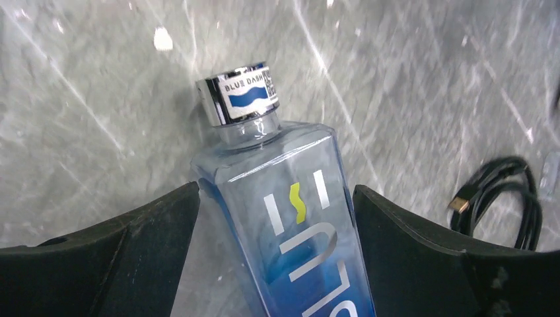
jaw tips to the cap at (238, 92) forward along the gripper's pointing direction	0.5 inches
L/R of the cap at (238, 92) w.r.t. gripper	left
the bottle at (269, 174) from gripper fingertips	1.4 inches
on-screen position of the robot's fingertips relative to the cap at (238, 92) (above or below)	below
